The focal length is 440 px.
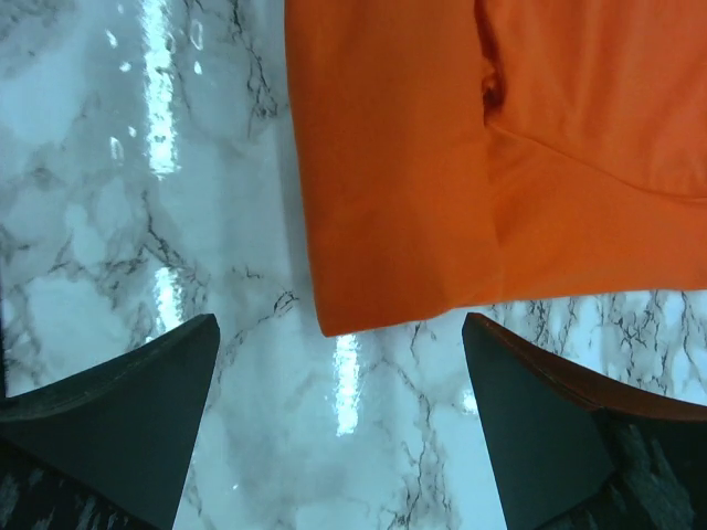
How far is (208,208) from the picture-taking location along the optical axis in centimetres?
19.8

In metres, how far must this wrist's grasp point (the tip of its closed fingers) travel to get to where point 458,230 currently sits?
0.063

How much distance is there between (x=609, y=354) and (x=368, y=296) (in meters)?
0.162

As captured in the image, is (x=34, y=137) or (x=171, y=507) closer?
(x=171, y=507)

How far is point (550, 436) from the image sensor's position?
0.085 metres

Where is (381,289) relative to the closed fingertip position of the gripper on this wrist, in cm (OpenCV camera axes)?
(1.6, -1.1, 2.1)

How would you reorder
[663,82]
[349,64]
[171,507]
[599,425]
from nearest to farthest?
1. [599,425]
2. [171,507]
3. [349,64]
4. [663,82]

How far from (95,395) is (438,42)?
0.163m

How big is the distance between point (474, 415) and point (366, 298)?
11.0 cm

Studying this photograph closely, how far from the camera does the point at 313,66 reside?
161 millimetres

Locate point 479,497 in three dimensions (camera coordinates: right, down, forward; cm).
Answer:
(6.9, 12.9, 24.1)

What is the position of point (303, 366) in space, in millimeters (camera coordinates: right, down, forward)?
(-26, 49, 215)

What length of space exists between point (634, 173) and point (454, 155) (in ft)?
0.367

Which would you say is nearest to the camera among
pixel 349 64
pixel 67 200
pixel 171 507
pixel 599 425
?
pixel 599 425

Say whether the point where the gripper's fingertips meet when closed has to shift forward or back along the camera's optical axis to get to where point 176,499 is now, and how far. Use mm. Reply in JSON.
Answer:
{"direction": "back", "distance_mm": 33}

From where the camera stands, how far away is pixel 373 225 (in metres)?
0.168

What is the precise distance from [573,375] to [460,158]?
0.353 feet

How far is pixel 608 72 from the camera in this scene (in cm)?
20.7

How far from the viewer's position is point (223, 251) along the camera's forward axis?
201 millimetres

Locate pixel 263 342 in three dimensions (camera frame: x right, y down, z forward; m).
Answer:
(-0.045, 0.037, 0.210)

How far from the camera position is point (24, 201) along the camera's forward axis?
0.184 meters

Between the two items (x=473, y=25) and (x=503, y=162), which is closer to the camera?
(x=473, y=25)

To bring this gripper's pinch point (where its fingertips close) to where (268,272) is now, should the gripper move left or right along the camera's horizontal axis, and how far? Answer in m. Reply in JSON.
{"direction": "left", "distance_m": 0.036}

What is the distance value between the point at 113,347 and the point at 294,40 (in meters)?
0.155

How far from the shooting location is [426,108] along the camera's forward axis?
0.550 ft

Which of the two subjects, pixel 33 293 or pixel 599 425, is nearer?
pixel 599 425

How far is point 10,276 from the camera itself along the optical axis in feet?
0.613
